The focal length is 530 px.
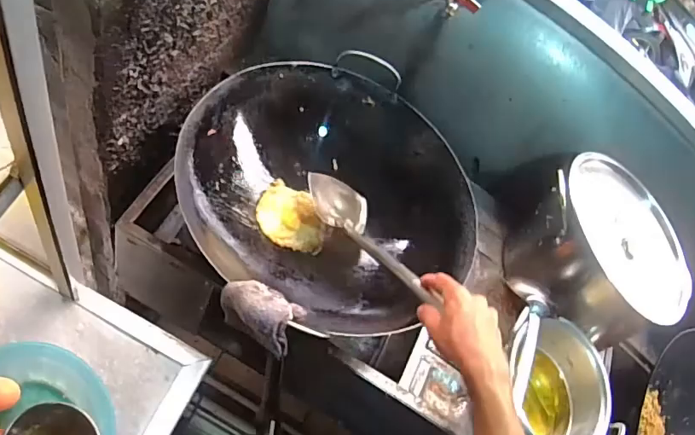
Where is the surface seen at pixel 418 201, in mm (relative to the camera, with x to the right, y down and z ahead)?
(119, -30, 878)

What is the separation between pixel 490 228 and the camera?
1.013 metres

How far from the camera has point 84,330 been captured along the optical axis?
23.95 inches

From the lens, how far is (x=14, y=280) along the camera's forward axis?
59.6 centimetres

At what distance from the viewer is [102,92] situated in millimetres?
572

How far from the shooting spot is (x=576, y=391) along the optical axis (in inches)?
31.03

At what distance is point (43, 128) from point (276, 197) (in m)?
0.522

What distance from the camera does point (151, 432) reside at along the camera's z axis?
0.579 meters

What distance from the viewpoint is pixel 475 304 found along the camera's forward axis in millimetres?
537

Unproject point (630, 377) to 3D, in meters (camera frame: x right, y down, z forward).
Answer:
(0.646, 0.291, 0.999)

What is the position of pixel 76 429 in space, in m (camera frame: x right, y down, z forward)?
(-0.261, 0.203, 0.430)

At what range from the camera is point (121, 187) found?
0.750m

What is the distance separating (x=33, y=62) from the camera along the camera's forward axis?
0.966 ft
